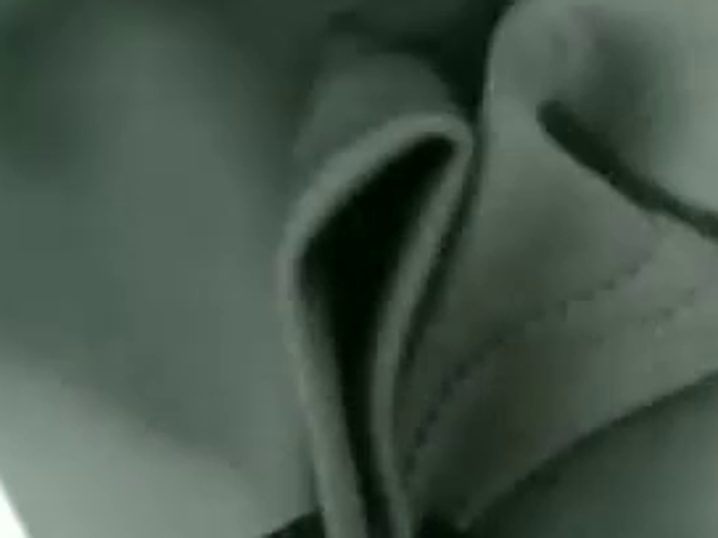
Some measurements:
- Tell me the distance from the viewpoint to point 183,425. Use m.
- approx. 0.131 m
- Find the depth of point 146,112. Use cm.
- approx. 12.2 cm
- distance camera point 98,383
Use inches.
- approx. 5.1 in
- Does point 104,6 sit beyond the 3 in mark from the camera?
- yes
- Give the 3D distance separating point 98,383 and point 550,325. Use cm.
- approx. 4.9 cm
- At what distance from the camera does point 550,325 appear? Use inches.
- approx. 4.8 in
